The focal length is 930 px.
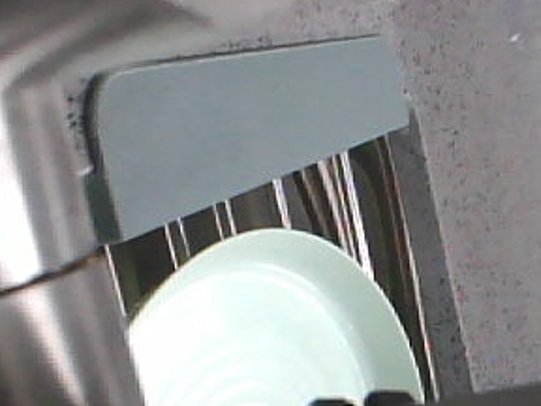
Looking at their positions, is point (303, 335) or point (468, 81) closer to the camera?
point (303, 335)

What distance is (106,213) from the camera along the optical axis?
0.22 m

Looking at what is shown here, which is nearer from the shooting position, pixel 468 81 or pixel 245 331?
pixel 245 331

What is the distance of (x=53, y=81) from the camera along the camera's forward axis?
0.332 ft

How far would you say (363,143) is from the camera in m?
0.39

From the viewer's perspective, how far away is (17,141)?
103 millimetres

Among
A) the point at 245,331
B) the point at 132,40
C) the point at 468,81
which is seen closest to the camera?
the point at 132,40

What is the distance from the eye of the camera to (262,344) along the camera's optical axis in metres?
0.36

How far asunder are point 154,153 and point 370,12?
0.613 ft

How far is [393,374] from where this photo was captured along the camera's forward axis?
1.285 feet

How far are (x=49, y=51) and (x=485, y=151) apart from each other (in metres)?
0.43

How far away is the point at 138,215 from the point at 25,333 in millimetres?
132

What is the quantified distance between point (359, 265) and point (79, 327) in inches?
11.67

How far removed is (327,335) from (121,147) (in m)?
0.18

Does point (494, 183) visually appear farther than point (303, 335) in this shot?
Yes

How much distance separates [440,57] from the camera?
1.520 ft

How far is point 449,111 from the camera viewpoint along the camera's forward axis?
461 millimetres

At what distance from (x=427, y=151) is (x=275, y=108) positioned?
0.14 m

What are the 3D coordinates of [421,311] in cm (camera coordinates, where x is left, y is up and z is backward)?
(-6.7, -4.9, -41.0)

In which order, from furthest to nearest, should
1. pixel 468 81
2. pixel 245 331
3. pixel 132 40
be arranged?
pixel 468 81 > pixel 245 331 > pixel 132 40

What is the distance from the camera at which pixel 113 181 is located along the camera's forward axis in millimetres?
225

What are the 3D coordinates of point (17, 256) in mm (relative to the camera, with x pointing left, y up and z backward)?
(27, -6, -101)

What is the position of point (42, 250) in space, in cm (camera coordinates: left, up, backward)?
(2.5, -0.5, -10.3)
